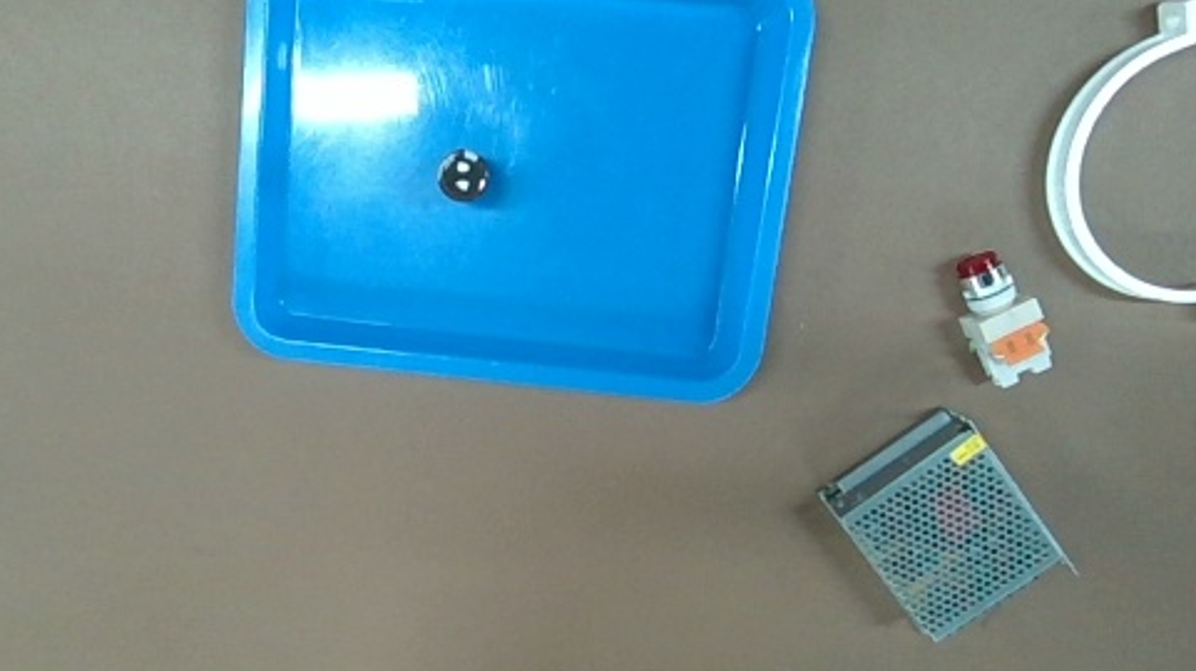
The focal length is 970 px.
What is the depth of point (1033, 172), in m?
0.597
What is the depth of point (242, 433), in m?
0.656
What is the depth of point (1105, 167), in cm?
59.4
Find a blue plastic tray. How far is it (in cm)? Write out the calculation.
Location: (779, 162)
Endpoints: (242, 131), (789, 186)
Span in the image = √((789 − 242)² + (186 − 131)²) = 550 px
True span ≈ 33.4 cm
Depth = focal length × true span / span in the image = 970 × 33.4 / 550 = 58.9 cm
